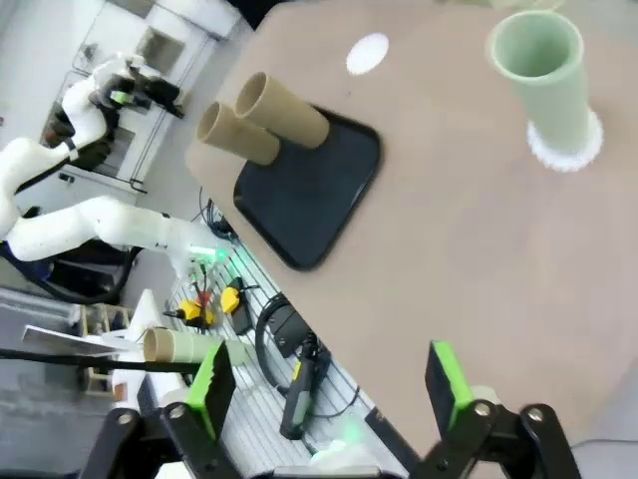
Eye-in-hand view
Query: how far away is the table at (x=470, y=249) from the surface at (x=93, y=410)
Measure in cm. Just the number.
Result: 323.1
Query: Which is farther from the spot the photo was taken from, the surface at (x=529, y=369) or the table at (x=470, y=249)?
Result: table at (x=470, y=249)
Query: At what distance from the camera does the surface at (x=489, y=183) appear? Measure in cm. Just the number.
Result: 40.6
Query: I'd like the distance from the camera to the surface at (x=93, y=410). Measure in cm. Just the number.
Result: 243.1
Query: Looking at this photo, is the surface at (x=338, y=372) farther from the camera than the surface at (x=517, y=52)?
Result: Yes
